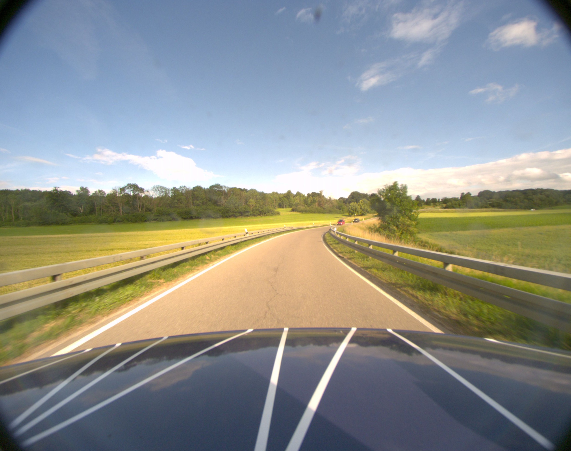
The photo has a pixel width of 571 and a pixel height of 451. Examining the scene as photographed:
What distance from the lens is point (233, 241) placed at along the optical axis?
11958mm

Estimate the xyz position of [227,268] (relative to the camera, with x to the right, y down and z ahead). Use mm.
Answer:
(-2249, 1555, 7632)

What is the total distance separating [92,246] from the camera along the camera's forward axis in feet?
155

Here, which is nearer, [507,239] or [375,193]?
[375,193]

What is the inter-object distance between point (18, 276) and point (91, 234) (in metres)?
63.6

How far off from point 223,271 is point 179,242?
49551 millimetres

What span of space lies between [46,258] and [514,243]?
8131cm

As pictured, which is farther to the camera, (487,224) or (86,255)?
(487,224)

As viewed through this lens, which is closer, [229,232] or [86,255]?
[86,255]

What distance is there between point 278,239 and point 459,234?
4539cm

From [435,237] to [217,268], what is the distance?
4787 centimetres

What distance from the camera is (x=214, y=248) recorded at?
9.50m

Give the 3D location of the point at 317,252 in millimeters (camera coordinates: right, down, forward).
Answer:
(1756, 1408, 11529)

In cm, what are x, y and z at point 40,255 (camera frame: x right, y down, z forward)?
(-4527, 520, 3689)

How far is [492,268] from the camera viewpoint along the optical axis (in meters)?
21.9

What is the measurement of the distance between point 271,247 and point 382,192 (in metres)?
17.1

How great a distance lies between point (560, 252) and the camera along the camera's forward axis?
27.2 m

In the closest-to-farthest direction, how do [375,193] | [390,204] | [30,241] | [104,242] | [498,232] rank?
[390,204] < [375,193] < [498,232] < [104,242] < [30,241]

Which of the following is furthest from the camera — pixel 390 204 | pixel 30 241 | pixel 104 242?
pixel 30 241

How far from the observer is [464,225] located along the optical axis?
223 ft

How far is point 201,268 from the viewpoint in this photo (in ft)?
24.7

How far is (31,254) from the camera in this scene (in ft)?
126

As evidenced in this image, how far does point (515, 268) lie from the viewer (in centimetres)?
2005
